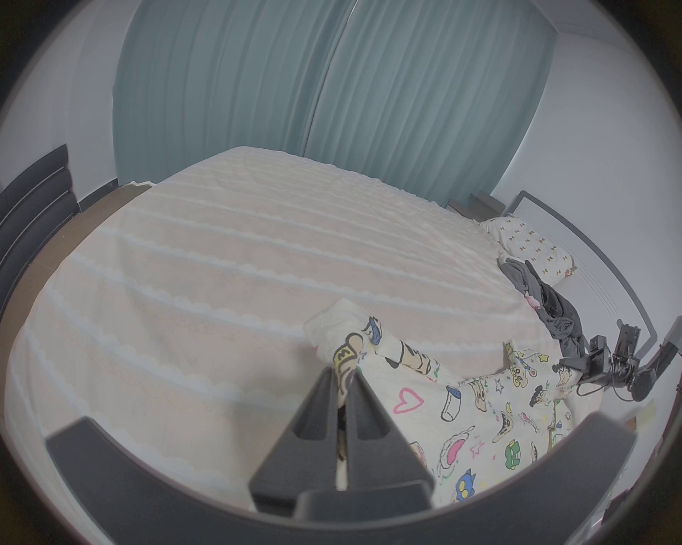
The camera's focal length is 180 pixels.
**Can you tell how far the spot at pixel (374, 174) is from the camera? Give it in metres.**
1.22 m.

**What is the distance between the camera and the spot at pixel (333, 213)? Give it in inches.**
18 in.

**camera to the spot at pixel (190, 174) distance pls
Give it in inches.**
16 in.

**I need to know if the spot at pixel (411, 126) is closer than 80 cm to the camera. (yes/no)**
No.

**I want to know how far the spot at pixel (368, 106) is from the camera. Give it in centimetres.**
90 cm.

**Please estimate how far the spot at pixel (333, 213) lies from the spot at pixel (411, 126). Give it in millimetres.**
1111 mm.

